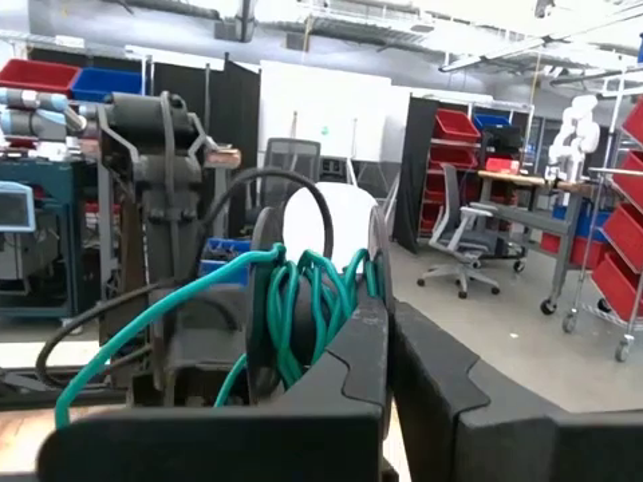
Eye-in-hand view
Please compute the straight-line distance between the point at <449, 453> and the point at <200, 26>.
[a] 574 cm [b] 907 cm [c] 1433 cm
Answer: a
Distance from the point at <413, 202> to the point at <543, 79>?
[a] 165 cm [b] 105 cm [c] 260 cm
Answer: c
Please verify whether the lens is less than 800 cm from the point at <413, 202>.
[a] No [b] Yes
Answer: b
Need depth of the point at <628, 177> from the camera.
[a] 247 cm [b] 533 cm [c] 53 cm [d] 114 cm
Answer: a
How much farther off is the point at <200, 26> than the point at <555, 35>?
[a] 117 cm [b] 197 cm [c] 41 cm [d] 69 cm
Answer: d
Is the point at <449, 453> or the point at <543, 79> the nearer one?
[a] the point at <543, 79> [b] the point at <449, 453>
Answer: b
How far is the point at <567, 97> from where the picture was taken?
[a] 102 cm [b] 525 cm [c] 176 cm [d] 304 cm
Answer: b
